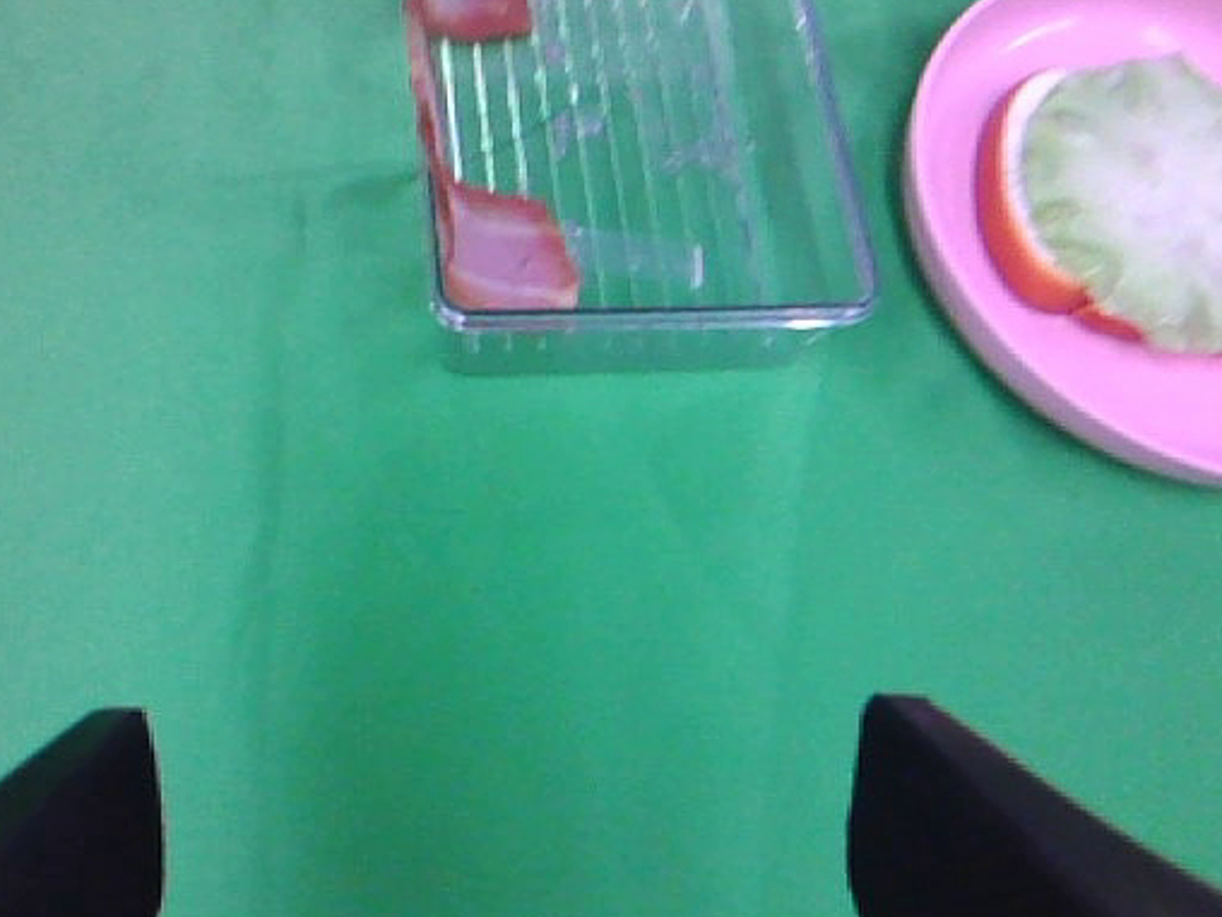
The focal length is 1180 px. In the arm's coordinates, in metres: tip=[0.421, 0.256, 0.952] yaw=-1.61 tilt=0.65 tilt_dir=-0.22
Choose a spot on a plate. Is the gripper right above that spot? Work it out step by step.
Plate: pixel (1184, 417)
Where the gripper would land: (376, 802)
Gap right in the picture ≈ 0.267 m
Gap up in the picture ≈ 0.129 m
Picture right, in the arm's axes = (cos(yaw), sin(yaw)) = (cos(-1.61), sin(-1.61)) = (-0.039, -0.999)
Picture up, in the arm's axes = (-sin(yaw), cos(yaw)) = (0.999, -0.039)
Move = gap right × picture right + gap up × picture up = 0.267 × (-0.039, -0.999) + 0.129 × (0.999, -0.039) = (0.118, -0.272) m
Goal = tip + move = (0.421, 0.256) + (0.118, -0.272) = (0.539, -0.016) m
Length of the move = √(0.118² + (-0.272)²) = 0.296 m
Lined up (within 0.02 m)? 0.296 ≥ 0.02, so no
